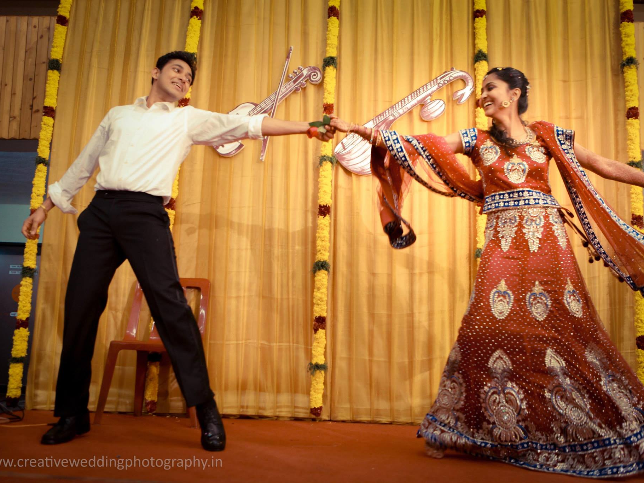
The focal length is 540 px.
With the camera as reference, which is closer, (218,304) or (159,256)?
(159,256)

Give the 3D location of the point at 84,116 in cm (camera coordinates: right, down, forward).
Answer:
(-169, -89, 392)

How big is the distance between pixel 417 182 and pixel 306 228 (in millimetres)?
844

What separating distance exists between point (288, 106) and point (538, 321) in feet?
7.52

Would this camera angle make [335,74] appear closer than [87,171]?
No

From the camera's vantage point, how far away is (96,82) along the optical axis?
156 inches

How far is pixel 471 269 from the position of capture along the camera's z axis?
11.7ft

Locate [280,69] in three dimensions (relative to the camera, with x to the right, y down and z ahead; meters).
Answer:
(-0.29, -1.22, 3.86)

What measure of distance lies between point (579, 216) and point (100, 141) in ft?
7.80

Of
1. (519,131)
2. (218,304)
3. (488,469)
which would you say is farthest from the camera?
(218,304)

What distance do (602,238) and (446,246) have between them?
3.11 feet

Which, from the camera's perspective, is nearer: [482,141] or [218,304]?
[482,141]

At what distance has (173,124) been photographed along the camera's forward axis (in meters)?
2.62

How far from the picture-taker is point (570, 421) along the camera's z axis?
2136 mm

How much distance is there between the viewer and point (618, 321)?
3462 mm

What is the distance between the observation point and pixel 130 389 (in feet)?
11.9

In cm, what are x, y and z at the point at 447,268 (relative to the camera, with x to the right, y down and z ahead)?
(84, 18, 360)

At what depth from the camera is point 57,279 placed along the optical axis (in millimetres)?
3754

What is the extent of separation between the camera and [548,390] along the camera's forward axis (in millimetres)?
2206

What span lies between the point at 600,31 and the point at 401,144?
7.16ft

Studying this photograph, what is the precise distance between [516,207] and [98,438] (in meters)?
2.19

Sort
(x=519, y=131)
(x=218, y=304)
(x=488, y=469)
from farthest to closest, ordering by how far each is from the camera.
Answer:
(x=218, y=304)
(x=519, y=131)
(x=488, y=469)

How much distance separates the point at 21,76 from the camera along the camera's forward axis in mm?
4299
